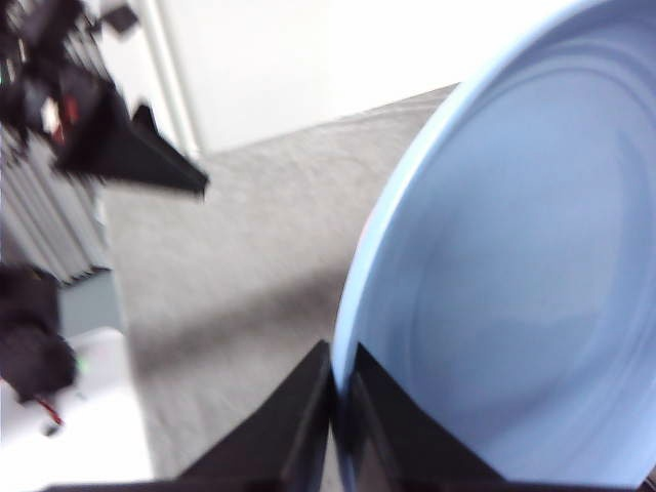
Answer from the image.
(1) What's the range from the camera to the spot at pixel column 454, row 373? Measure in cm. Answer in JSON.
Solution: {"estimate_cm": 16.9}
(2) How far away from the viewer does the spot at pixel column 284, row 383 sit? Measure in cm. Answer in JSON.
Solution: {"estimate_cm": 9.6}
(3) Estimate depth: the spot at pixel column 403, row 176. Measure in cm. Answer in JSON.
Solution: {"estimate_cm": 10.6}
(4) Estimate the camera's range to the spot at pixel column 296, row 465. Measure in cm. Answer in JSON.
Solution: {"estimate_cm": 7.6}
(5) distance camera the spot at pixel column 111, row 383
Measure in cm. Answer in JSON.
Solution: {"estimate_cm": 50.2}
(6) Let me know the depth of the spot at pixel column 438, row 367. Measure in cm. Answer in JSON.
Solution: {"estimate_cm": 16.5}
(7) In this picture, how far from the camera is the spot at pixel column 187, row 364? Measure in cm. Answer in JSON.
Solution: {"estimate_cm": 51.8}
